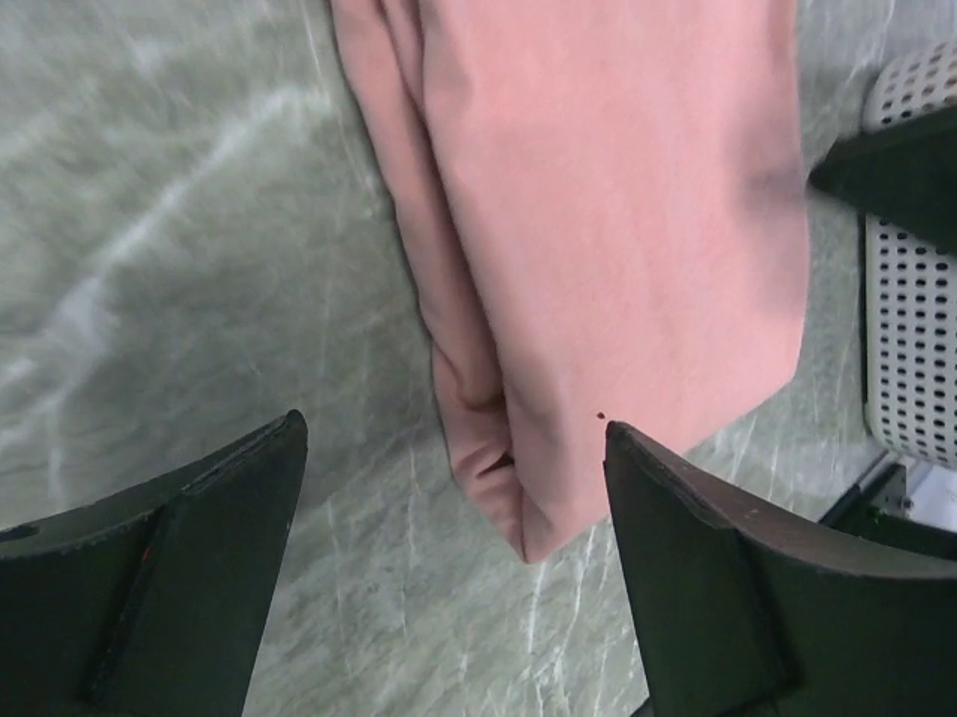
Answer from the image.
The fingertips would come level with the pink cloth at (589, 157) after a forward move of 4 inches.
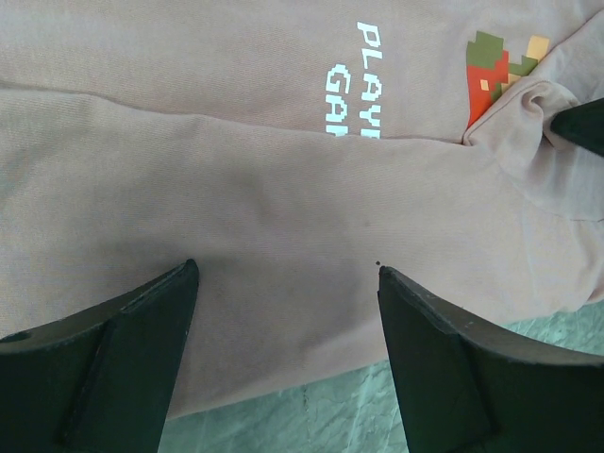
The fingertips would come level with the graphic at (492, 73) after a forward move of 6 inches.
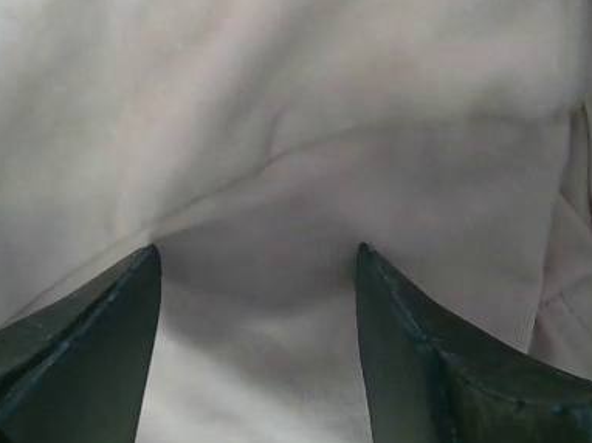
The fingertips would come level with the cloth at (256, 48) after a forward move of 1 inch.
